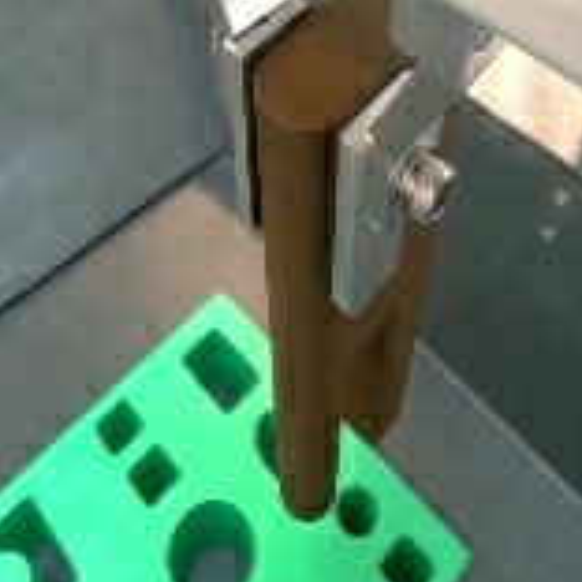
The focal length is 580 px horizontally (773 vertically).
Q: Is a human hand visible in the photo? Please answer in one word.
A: No
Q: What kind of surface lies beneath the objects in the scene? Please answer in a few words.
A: A plain grey surface
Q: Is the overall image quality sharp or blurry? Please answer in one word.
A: Blurry
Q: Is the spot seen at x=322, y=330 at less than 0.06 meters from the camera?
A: Nope.
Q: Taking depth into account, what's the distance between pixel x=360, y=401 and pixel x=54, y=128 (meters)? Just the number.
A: 0.411
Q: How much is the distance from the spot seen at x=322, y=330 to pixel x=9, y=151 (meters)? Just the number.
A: 0.446
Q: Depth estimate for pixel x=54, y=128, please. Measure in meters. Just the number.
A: 0.527
